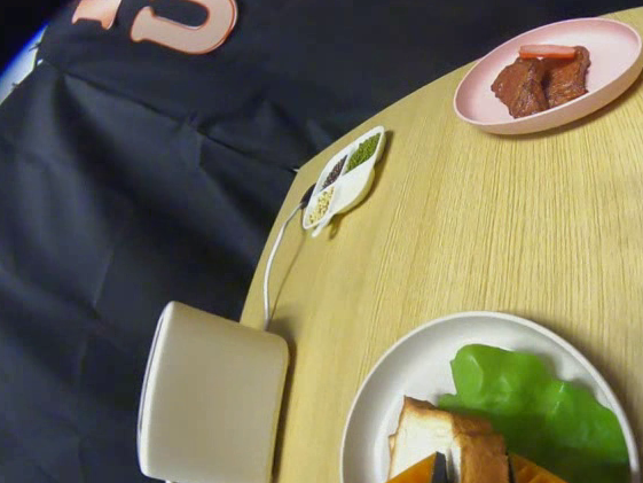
How far away does the point at column 259, row 205 sit from the point where this was shot? Report lengths in meters. Answer in a sentence.
Answer: The point at column 259, row 205 lies at roughly 1.092 m from the camera.
Compute the depth of the point at column 566, row 244 in camera coordinates. Report lengths in meters. Answer in a sentence.
Answer: Measured from the camera, the point at column 566, row 244 is 0.188 m away.
How far back from the lens is the point at column 590, row 461? Report lengths in meters. Answer in a sentence.
Answer: From the viewpoint of this photo, the point at column 590, row 461 is 0.093 m away.
Tell me by how much the point at column 299, row 158 is farther from the camera than the point at column 439, row 134. Report lengths in meters. Answer in a sentence.
Answer: Relative to the point at column 439, row 134, the point at column 299, row 158 is further back by 0.666 m.
